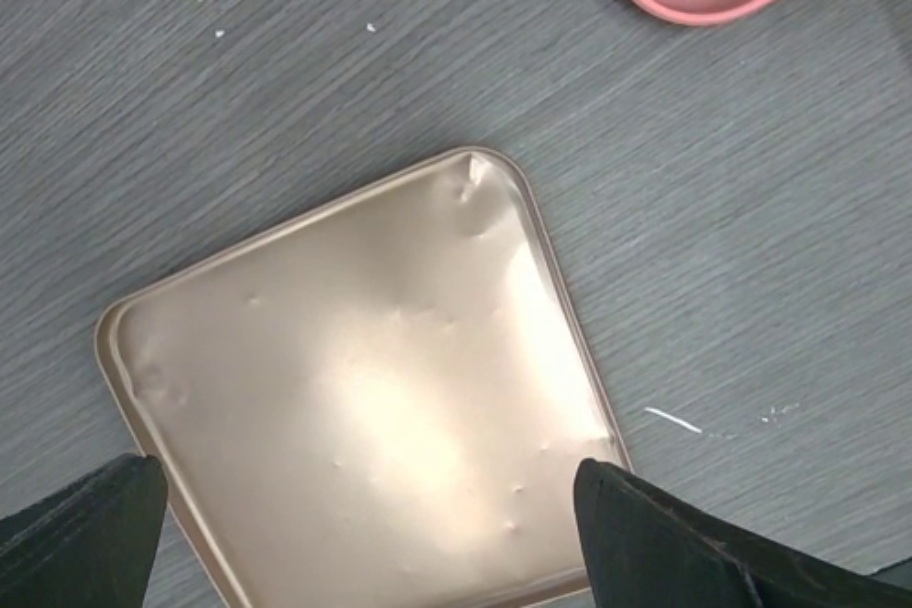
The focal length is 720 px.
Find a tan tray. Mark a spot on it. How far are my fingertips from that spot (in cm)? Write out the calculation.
Where the fingertips would meet: pixel (367, 470), depth ≈ 14.9 cm
Tan tray: pixel (364, 391), depth ≈ 29.5 cm
Ahead = object depth - fingertip depth = 29.5 - 14.9 = 14.6 cm
Right of the fingertips ≈ -0.4 cm
Down from the fingertips ≈ -1.4 cm
Distance = √(ahead² + right² + down²) = √(14.6² + (-0.4)² + (-1.4)²) = 14.7 cm
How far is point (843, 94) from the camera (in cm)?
24.1
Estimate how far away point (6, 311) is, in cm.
30.5
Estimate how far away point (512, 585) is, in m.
0.314
